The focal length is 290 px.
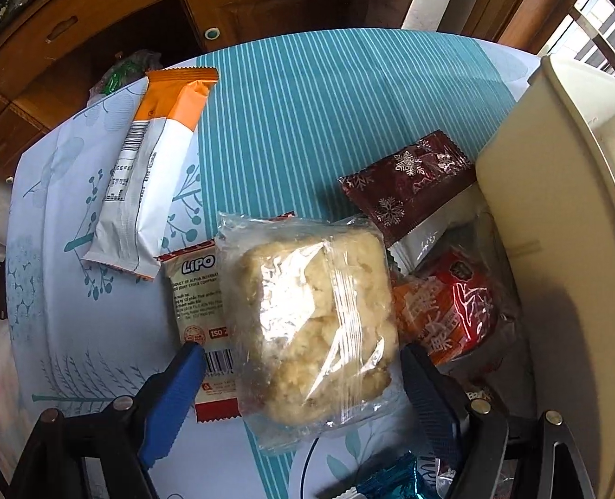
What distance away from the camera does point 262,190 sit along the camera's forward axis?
14.4 cm

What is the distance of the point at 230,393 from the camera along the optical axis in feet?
0.381

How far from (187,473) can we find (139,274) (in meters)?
0.116

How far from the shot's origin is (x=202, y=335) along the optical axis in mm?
117

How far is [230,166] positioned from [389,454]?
0.177 meters

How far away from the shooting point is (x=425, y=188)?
0.129 m

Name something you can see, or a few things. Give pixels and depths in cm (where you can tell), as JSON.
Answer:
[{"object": "maroon snowflake packet", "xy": [406, 184], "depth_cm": 12.8}, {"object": "red packet", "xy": [453, 304], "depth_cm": 10.1}, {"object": "Lipo packet", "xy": [196, 290], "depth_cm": 12.1}, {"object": "clear-wrapped pale rice cake", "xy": [314, 318]}, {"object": "teal tablecloth", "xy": [324, 119], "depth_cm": 15.1}, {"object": "cream plastic bin", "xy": [578, 234]}]

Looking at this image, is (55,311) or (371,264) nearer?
(371,264)

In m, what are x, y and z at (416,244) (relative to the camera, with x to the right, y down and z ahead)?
(0.048, -0.003, 0.120)

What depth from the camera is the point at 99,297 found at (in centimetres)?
13.4

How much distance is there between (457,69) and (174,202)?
0.711 ft

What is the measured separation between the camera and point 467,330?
0.325 ft

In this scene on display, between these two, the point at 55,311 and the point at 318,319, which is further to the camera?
the point at 55,311

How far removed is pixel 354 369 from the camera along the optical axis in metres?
0.093

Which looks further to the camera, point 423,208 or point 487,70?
point 487,70

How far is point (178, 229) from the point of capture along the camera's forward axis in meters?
0.141

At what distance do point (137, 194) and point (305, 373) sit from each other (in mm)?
115

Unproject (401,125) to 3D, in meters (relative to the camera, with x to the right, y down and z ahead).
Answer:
(0.055, -0.073, 0.151)
